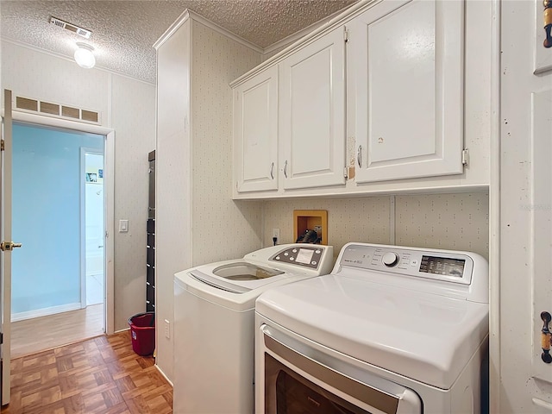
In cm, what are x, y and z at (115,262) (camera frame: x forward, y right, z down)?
(273, -162, 56)

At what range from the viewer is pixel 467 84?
2.90 feet

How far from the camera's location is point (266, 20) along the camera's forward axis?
1.80m

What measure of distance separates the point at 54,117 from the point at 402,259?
117 inches

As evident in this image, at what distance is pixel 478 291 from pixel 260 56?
6.90 feet

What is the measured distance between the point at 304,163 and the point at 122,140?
225 cm

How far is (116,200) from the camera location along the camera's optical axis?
2.75m

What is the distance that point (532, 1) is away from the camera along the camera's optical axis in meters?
0.65

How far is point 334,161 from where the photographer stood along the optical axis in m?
1.30

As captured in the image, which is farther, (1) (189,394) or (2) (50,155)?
(2) (50,155)

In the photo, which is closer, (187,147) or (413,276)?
(413,276)

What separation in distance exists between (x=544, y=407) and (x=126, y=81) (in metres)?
3.55

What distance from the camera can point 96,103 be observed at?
2.63m

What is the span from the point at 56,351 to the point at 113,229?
45.0 inches

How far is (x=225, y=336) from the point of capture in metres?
1.12

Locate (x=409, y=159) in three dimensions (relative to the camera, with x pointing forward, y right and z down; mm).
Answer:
(1026, 507, -179)

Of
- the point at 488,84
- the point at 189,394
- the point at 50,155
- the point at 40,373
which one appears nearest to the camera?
the point at 488,84

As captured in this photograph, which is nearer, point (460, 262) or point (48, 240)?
point (460, 262)

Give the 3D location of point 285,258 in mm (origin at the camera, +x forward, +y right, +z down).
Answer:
(1616, 59, 307)

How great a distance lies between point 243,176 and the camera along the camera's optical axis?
1850 mm

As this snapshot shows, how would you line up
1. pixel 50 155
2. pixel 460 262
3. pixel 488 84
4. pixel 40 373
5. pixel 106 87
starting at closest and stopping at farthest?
pixel 488 84 → pixel 460 262 → pixel 40 373 → pixel 106 87 → pixel 50 155

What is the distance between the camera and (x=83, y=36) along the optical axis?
82.4 inches

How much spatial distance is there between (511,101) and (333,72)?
2.56 feet
